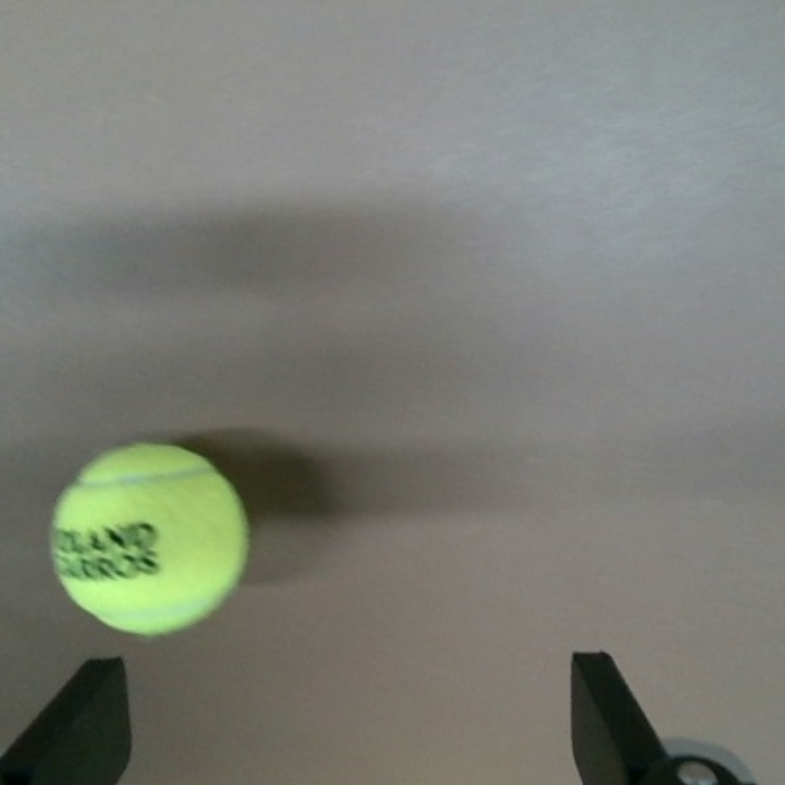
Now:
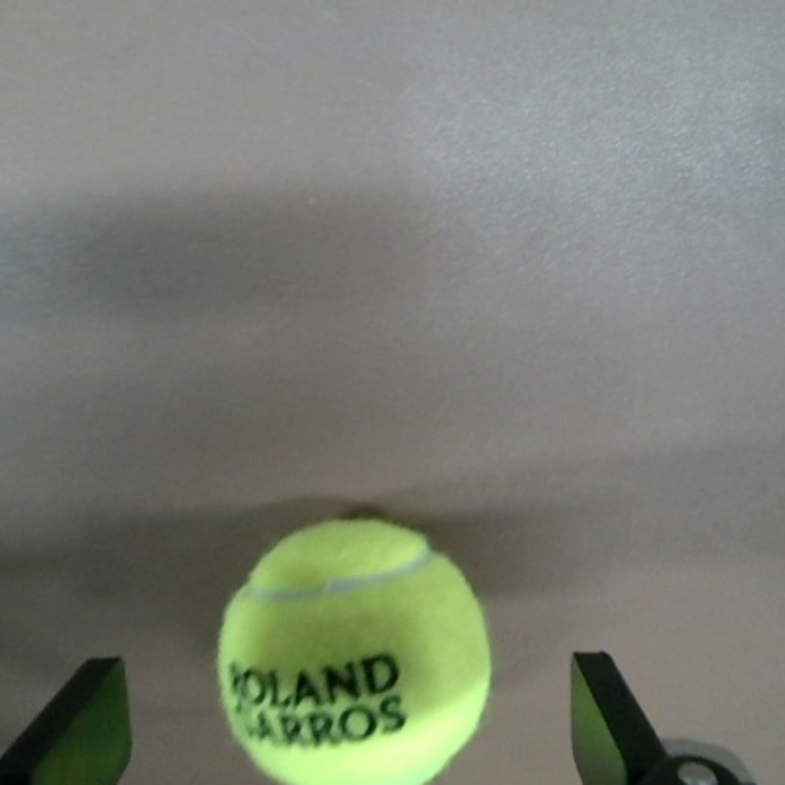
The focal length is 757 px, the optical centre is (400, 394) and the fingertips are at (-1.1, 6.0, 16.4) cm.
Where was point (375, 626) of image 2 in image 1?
[143, 506]
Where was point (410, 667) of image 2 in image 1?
[164, 534]
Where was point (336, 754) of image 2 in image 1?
[114, 587]
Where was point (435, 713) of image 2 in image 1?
[181, 567]
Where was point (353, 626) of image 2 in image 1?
[127, 505]
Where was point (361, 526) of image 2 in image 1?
[161, 448]
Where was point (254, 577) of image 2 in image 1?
[79, 474]
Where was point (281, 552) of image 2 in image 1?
[103, 460]
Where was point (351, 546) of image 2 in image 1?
[145, 458]
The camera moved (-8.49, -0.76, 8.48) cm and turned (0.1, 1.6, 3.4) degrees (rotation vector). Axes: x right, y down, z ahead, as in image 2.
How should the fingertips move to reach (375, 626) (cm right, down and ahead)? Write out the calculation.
Same point in image 1: (143, 506)
Lens distortion: small
With the camera's turn undone = (143, 506) rotated by (-0.1, -1.6, -3.4) degrees = (126, 524)
Disparity in x = 126 - 375 = -249 px
Pixels from centre = 126 - 400 = -274 px
Depth = (focal length * move right - pixels from centre * move ahead) / disparity = (757 * (-8.49) - (-274) * 8.48) / (-249) = (-6426.93 - (-2323.52)) / (-249) = -4103.41 / (-249) = 16.5 cm
Right of the camera = (x - centre x) * depth / focal length = (375 - 400) * 16.5 / 757 = -0.5 cm
Down from the camera = (y - centre y) * depth / focal length = (626 - 394) * 16.5 / 757 = 5.1 cm
From the fingertips = (right, down, depth) - fingertips = (-0.5, 5.1, 16.5) - (-1.1, 6.0, 16.4) = (0.6, -0.9, 0.1) cm
Between the fingers? yes
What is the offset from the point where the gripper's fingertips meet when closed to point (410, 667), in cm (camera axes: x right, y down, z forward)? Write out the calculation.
Same point in image 1: (164, 534)
Lens distortion: small
With the camera's turn undone = (164, 534) rotated by (-0.1, -1.6, -3.4) degrees = (149, 551)
Disparity in x = 149 - 410 = -261 px
Pixels from centre = 149 - 400 = -251 px
Depth = (focal length * move right - pixels from centre * move ahead) / disparity = (757 * (-8.49) - (-251) * 8.48) / (-261) = (-6426.93 - (-2128.48)) / (-261) = -4298.45 / (-261) = 16.5 cm
Right of the camera = (x - centre x) * depth / focal length = (410 - 400) * 16.5 / 757 = 0.2 cm
Down from the camera = (y - centre y) * depth / focal length = (667 - 394) * 16.5 / 757 = 6.0 cm
From the fingertips = (right, down, depth) - fingertips = (0.2, 6.0, 16.5) - (-1.1, 6.0, 16.4) = (1.3, 0.0, 0.1) cm
Between the fingers? yes
